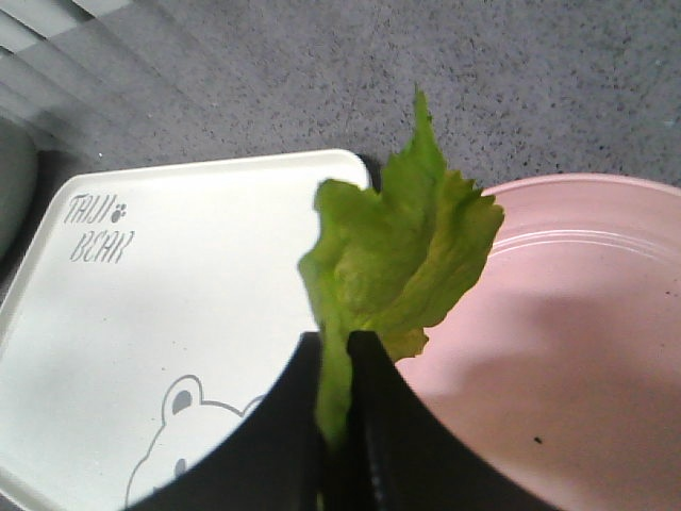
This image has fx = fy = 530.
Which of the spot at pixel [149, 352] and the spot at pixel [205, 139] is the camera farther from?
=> The spot at pixel [205, 139].
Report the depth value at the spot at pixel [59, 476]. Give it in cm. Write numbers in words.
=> Thirty-six centimetres.
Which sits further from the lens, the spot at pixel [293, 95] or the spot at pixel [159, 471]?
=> The spot at pixel [293, 95].
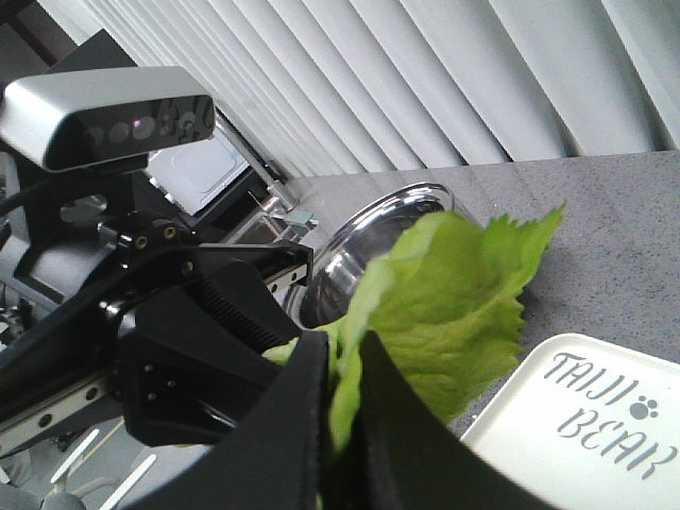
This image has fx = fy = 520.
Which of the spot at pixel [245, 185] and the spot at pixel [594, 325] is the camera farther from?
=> The spot at pixel [245, 185].
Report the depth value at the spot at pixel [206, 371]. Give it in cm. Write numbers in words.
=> Sixteen centimetres.
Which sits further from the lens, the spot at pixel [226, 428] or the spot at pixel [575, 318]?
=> The spot at pixel [575, 318].
